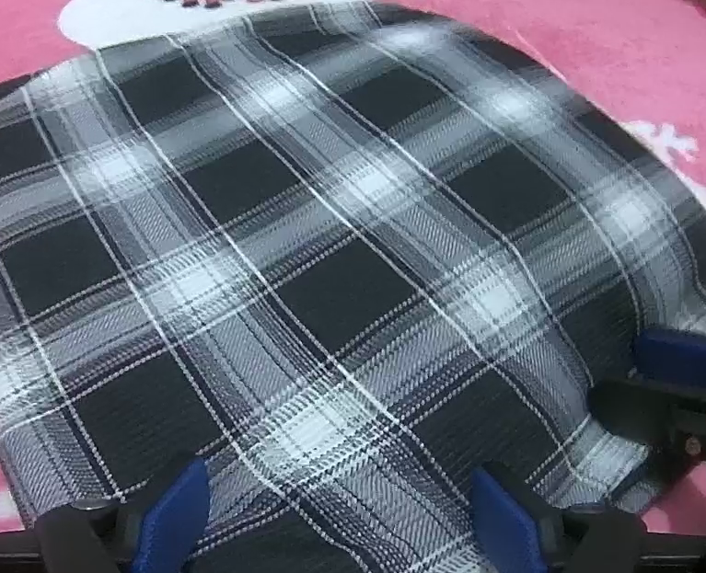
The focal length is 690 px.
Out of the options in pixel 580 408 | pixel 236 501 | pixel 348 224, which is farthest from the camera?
pixel 348 224

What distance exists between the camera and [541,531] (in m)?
0.09

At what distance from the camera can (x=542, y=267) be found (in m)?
0.19

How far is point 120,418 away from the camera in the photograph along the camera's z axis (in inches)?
6.22

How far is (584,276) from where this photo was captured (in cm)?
18.8

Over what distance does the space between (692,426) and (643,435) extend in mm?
16

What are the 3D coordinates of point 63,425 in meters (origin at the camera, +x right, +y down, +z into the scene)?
(-0.071, 0.034, 0.156)

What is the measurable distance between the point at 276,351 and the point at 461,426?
0.164 ft

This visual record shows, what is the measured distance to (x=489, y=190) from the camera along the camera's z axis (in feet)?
0.67

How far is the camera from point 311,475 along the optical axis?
147 millimetres

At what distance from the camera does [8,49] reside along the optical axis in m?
0.33

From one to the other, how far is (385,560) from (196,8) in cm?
32.9

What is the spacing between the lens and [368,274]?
0.611 feet

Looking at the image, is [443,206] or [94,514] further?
[443,206]

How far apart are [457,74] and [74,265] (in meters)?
0.15

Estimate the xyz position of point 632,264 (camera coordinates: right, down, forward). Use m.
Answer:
(0.084, -0.007, 0.194)

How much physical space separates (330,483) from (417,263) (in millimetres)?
69

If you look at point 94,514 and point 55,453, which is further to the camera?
point 55,453

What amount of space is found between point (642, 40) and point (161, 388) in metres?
0.36

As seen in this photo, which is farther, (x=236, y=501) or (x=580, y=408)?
(x=580, y=408)

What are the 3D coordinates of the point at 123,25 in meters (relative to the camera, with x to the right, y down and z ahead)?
(-0.128, -0.148, 0.352)

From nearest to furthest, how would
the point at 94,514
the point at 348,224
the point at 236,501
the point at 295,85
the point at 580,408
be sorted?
the point at 94,514 → the point at 236,501 → the point at 580,408 → the point at 348,224 → the point at 295,85

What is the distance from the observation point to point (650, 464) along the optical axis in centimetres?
16.7
